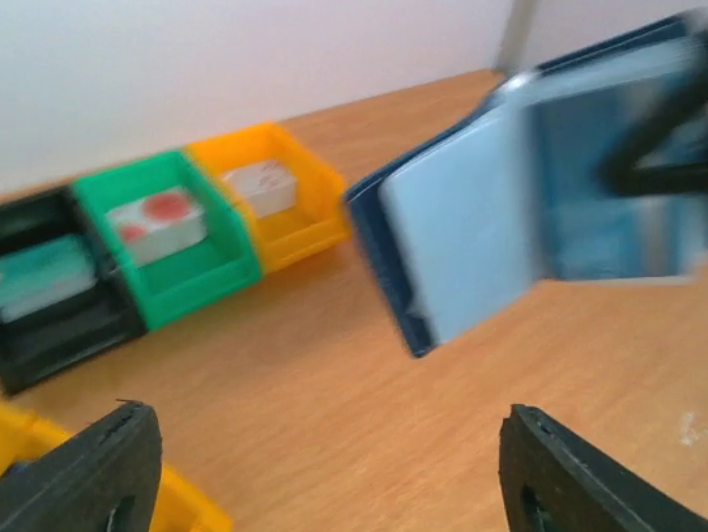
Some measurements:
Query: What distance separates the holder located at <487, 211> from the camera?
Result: Roughly 228mm
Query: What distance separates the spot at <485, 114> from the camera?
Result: Roughly 215mm
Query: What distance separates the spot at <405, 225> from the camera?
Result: Roughly 212mm
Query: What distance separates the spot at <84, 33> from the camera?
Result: Roughly 537mm
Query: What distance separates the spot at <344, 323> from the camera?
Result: Roughly 510mm
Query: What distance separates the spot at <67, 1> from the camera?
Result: Roughly 507mm
